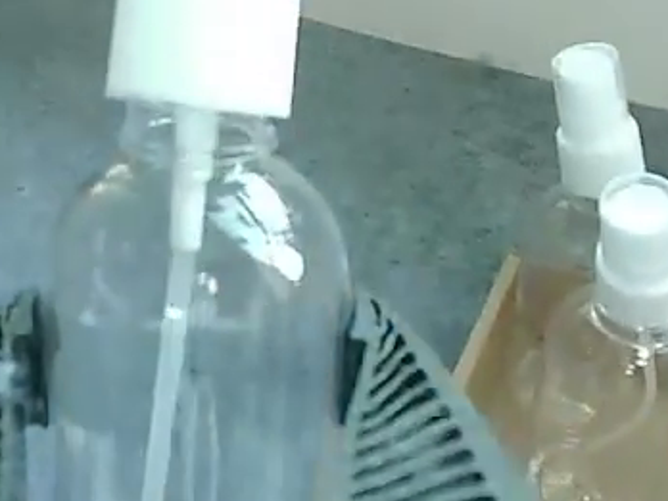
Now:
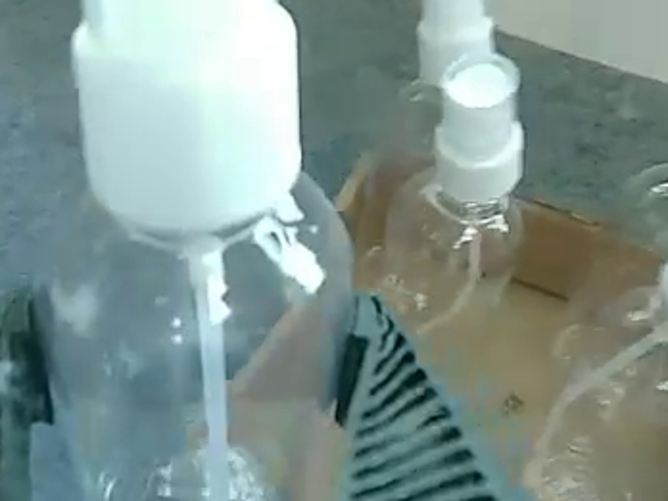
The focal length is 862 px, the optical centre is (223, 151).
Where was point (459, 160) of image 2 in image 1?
[626, 287]
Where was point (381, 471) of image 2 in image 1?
on the gripper
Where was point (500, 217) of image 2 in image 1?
out of view
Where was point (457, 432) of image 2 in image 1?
on the gripper
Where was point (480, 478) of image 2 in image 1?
on the gripper
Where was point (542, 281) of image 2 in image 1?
out of view
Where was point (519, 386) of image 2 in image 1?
out of view
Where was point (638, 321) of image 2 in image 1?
out of view
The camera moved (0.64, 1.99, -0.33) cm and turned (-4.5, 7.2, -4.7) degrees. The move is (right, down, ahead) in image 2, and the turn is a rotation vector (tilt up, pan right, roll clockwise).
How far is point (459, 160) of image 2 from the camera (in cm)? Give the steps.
In image 1: (626, 287)
Lens distortion: small
Corrected for the turn = (626, 287) rotated by (4.5, -7.2, 4.7) degrees = (489, 240)
Shift in y = 240 − 160 = 80 px
Pixels from centre = 240 − 151 = 89 px
Depth = (focal length × move down − pixels from centre × move ahead) ÷ shift = (862 × 1.99 − 89 × (-0.33)) ÷ 80 = (1715.38 − (-29.37)) ÷ 80 = 1744.75 ÷ 80 = 21.8 cm
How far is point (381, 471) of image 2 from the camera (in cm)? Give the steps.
In image 1: it moves with the camera, so can't triangulate
Depth by eye ≈ 9.2 cm
